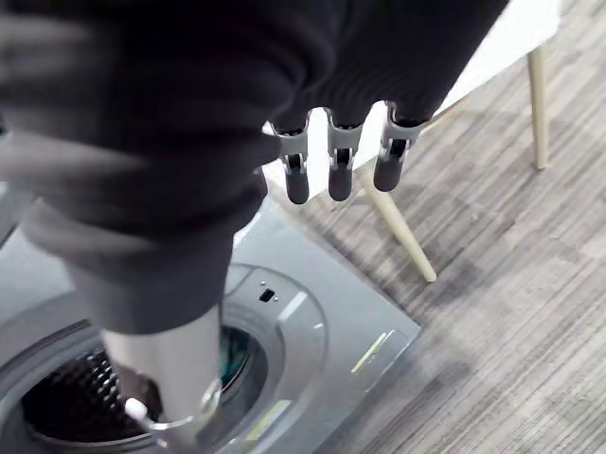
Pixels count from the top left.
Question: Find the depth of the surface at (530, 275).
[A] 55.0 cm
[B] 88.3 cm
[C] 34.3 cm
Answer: [A] 55.0 cm

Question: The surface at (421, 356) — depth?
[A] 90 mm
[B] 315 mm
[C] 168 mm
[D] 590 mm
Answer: [D] 590 mm

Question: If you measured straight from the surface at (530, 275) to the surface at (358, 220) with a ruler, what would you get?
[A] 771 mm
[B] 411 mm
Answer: [B] 411 mm

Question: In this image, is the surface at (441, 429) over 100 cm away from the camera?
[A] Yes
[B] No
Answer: [B] No

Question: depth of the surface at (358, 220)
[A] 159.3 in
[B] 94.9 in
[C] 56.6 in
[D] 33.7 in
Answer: [D] 33.7 in

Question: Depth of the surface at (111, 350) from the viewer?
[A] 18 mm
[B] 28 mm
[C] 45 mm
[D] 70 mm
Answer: [D] 70 mm

